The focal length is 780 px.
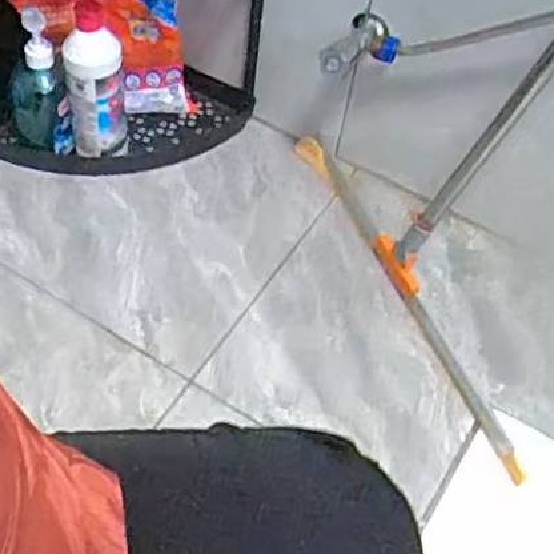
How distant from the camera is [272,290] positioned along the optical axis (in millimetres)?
849

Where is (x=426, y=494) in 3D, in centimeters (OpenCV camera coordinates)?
(13.6, 19.9, 73.9)

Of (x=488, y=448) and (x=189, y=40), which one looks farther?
(x=189, y=40)

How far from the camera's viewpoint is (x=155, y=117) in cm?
97.0

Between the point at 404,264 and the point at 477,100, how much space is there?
7.25 inches

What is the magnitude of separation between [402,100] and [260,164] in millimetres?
185

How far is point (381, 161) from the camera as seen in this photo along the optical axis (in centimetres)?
96.8

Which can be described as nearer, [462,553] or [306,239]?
[462,553]

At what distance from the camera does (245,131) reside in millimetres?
985

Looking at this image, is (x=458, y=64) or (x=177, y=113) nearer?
(x=458, y=64)

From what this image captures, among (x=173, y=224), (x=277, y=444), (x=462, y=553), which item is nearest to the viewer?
(x=277, y=444)

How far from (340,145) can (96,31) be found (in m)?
0.333

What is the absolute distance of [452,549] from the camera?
79.3cm

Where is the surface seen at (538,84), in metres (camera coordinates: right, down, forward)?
(0.216, -0.160, 0.665)

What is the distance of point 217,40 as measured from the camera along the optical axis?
904 mm

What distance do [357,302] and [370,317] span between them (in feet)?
0.073

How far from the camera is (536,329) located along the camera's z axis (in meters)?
0.902

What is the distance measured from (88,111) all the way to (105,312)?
225 mm

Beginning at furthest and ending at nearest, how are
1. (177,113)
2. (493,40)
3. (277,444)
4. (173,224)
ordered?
(177,113)
(173,224)
(493,40)
(277,444)

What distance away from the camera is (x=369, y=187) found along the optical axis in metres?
0.962

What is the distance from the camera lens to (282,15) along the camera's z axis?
3.406 ft

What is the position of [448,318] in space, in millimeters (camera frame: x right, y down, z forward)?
(181, 44, 853)

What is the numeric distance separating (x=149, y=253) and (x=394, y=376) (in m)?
0.295
